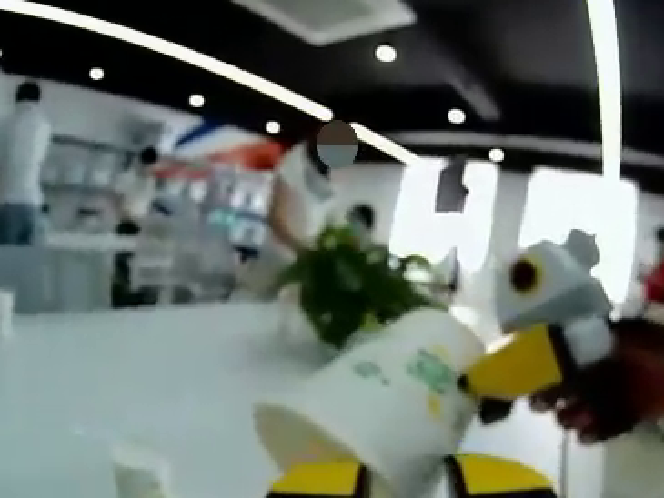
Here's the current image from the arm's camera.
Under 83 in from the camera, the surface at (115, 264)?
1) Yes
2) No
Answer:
2
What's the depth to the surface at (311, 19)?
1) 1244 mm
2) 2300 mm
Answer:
2
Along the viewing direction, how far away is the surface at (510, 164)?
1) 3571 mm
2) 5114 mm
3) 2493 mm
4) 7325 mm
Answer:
2
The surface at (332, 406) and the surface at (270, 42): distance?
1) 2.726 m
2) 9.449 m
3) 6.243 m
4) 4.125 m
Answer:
4
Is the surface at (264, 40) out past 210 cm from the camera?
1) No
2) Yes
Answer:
2
